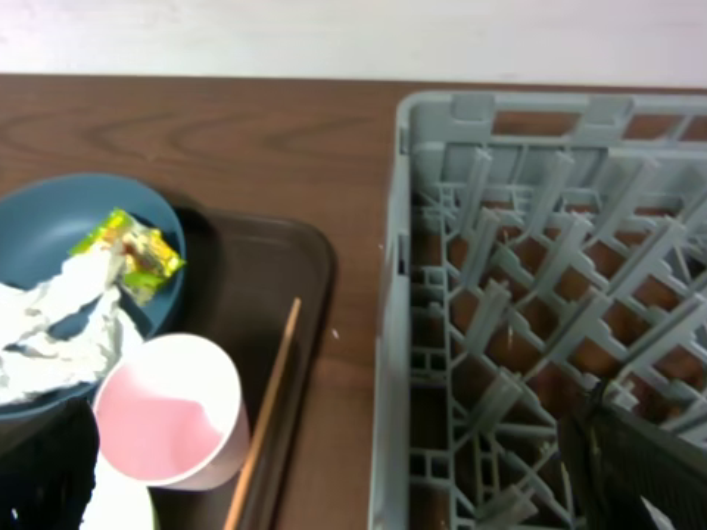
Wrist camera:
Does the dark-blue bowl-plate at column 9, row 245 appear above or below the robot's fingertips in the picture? The dark-blue bowl-plate at column 9, row 245 appears above the robot's fingertips in the picture.
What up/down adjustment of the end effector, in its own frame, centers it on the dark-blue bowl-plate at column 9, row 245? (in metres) It's 0.077 metres down.
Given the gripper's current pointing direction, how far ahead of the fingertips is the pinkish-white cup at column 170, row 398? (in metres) Roughly 0.154 metres.
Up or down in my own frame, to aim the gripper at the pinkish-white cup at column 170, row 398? Move down.
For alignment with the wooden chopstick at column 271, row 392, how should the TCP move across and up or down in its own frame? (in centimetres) You'd move 3.4 centimetres left and 14.1 centimetres down.
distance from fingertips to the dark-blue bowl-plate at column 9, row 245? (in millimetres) 391 millimetres from the fingertips.
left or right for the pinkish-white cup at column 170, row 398 That's left.
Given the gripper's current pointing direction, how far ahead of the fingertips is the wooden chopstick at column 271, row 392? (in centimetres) Still 18.4 centimetres.
